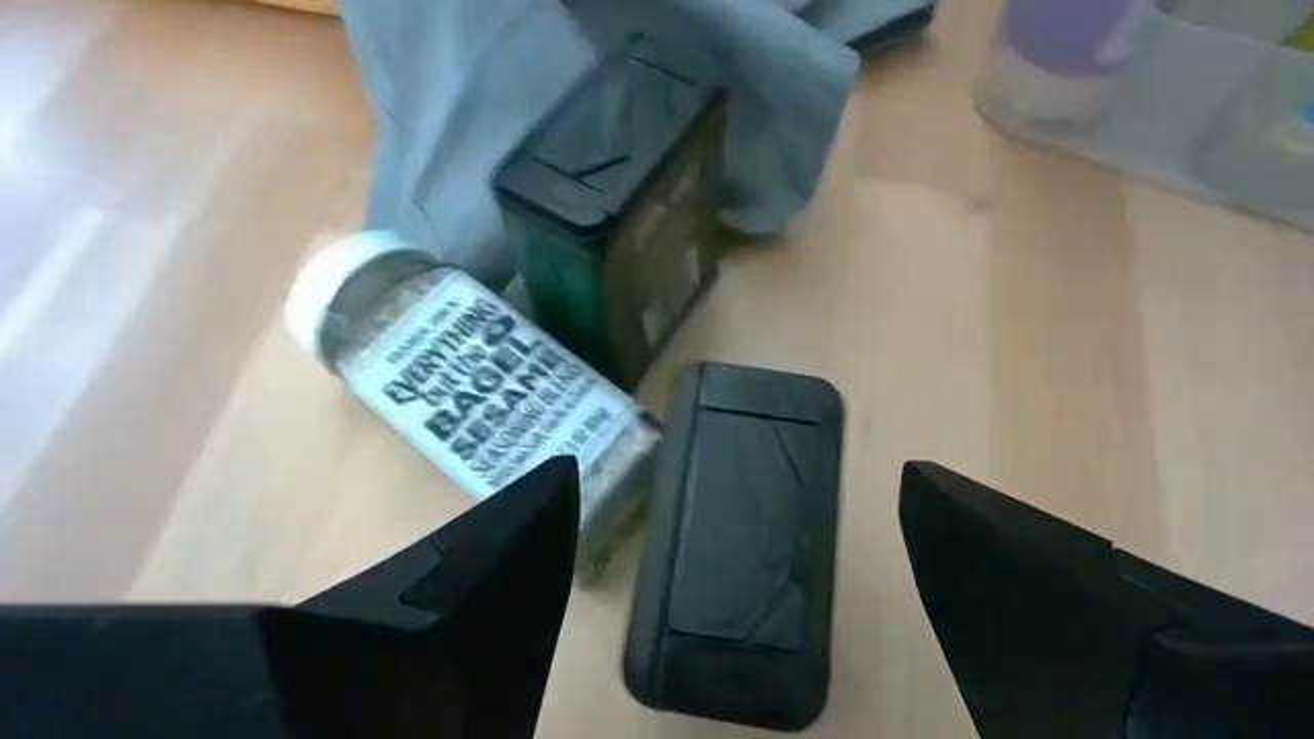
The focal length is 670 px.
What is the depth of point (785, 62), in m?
0.182
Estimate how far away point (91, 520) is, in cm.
19.5
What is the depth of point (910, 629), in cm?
17.5
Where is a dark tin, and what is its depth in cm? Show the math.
Position in the image: (733, 538)
Opposite edges: (650, 531), (835, 559)
Span in pixels = sqrt((835 - 650)^2 + (559 - 531)^2) = 187 px
Physical span: about 3.0 cm
Distance from the camera = focal length * physical span / span in pixels = 670 * 3.0 / 187 = 10.7 cm
